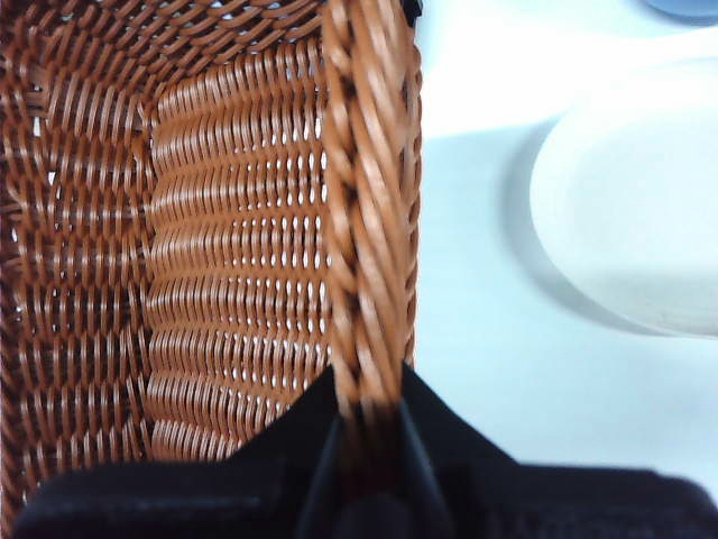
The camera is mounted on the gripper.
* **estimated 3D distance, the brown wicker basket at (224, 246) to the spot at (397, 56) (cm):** 14.0
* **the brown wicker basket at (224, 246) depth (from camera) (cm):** 21.9
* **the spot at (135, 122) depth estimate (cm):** 25.1
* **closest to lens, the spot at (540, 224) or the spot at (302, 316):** spot at (302, 316)
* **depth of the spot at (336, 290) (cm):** 10.1
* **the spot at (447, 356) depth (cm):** 35.3
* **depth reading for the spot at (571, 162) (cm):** 36.0
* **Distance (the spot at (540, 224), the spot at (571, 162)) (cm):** 4.8
